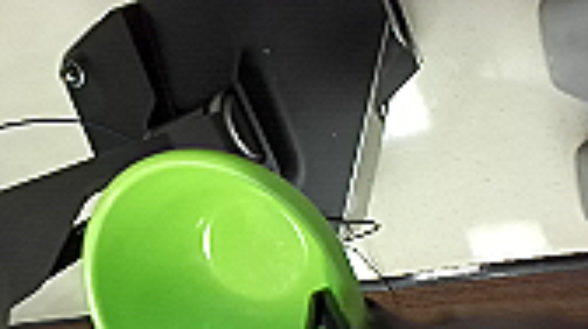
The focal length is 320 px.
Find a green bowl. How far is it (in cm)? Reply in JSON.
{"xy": [222, 250], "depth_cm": 18.0}
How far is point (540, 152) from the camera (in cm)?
67.2
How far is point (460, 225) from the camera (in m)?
0.767
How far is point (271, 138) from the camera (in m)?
0.503
